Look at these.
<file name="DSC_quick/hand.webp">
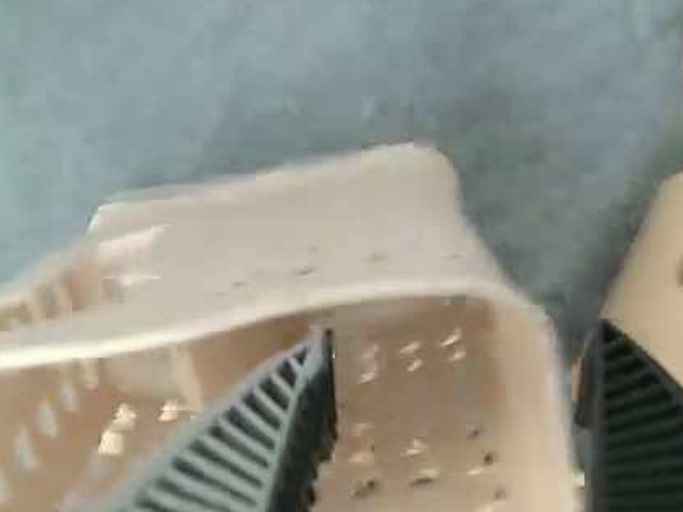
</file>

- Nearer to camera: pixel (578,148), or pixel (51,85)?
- Pixel (578,148) is closer to the camera.
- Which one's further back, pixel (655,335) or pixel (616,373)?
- Pixel (655,335).
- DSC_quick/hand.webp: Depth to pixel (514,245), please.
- 30.4 centimetres, roughly.
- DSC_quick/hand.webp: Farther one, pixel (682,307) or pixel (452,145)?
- Pixel (452,145) sits farther back.
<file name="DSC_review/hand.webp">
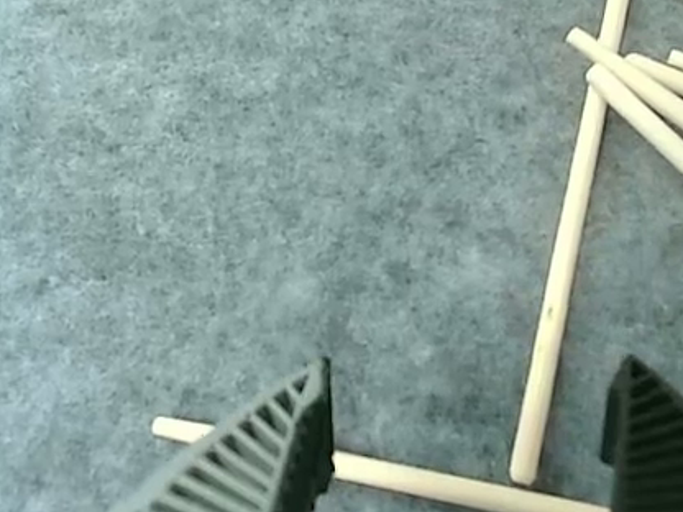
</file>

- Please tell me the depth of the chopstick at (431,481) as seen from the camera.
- 16.5 centimetres.
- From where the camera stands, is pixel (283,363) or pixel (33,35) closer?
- Pixel (283,363).
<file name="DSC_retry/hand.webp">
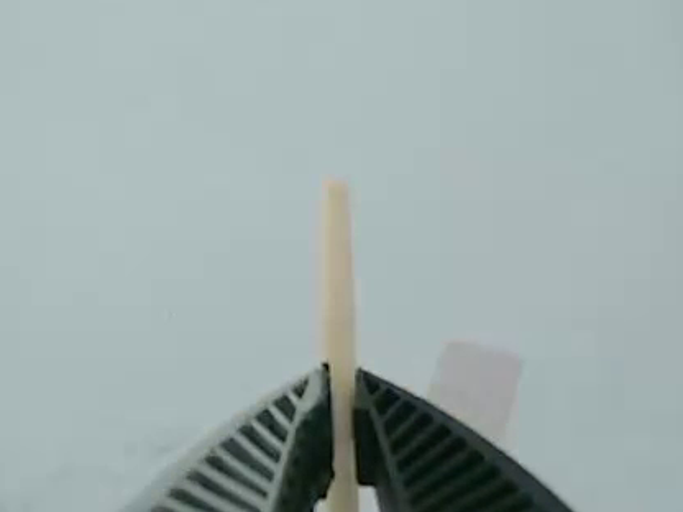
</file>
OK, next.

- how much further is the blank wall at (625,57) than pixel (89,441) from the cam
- Approximately 8.2 centimetres.
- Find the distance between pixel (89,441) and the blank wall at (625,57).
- Estimated: 43.6 centimetres.
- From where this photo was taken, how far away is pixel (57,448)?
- 43.6 centimetres, roughly.
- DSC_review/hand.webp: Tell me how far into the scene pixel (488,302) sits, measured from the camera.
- About 17.6 centimetres.
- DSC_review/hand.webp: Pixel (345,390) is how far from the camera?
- I'd estimate 17.7 centimetres.
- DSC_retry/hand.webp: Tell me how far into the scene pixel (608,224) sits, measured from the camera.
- Pixel (608,224) sits about 50.1 centimetres away.
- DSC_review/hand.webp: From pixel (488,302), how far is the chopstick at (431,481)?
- Roughly 4.4 centimetres.
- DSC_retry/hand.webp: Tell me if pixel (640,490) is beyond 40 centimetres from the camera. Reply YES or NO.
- YES
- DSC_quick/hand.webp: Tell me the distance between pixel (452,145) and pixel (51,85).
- ~18.6 centimetres
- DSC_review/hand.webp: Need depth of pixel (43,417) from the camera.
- Somewhere near 18.9 centimetres.
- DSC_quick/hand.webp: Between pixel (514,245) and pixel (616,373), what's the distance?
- It comes to 19.4 centimetres.
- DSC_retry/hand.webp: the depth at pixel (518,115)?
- Close to 51.1 centimetres.
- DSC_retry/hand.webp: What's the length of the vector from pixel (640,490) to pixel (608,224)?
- Approximately 18.0 centimetres.
